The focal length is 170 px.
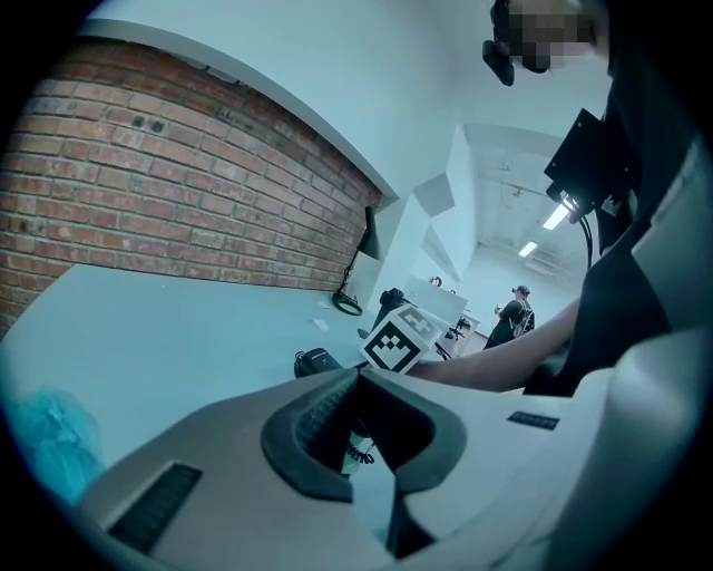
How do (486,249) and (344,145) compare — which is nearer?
(344,145)

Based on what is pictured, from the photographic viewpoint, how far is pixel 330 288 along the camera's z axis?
98.7cm

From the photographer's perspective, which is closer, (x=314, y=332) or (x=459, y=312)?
(x=314, y=332)

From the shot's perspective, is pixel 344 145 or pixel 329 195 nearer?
pixel 344 145

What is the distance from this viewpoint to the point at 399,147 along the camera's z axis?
2.430ft

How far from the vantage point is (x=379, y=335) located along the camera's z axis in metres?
0.198

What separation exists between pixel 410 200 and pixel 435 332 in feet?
3.060

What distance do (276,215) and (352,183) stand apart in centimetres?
43.7

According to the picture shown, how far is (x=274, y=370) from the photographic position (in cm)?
29.5

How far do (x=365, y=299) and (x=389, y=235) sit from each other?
39.9cm

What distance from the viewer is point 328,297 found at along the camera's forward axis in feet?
2.857

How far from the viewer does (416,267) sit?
201.9cm

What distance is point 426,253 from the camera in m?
2.106

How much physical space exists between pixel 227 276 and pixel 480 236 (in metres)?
6.533

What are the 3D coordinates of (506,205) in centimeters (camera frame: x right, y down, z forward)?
(324.6, -167.0, 273.1)

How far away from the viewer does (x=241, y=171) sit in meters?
0.442

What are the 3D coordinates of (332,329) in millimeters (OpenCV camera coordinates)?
(-81, 160, 560)

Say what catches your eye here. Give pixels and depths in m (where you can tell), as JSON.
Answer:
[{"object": "phone", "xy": [318, 360], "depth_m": 0.294}, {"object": "coiled cord", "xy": [360, 455]}]
